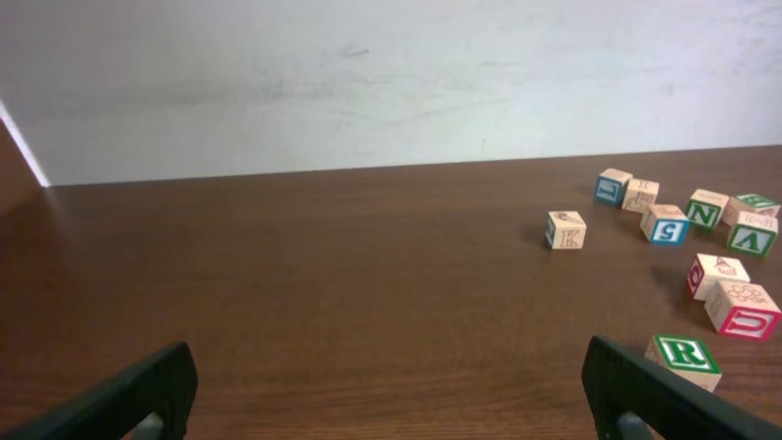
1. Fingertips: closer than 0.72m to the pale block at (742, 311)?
Yes.
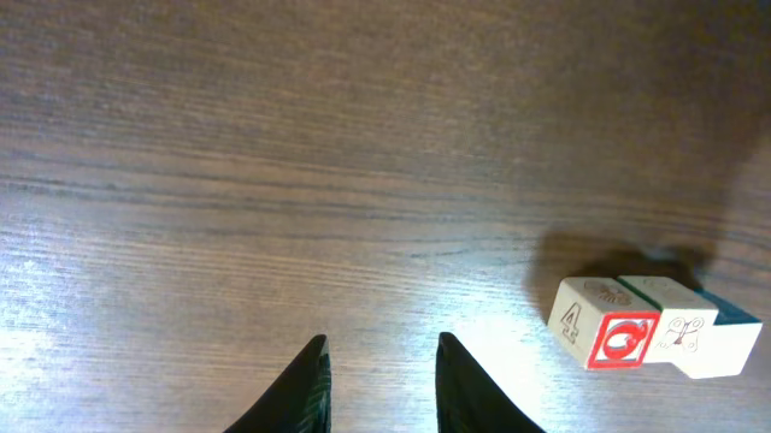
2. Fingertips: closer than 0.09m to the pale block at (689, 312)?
No.
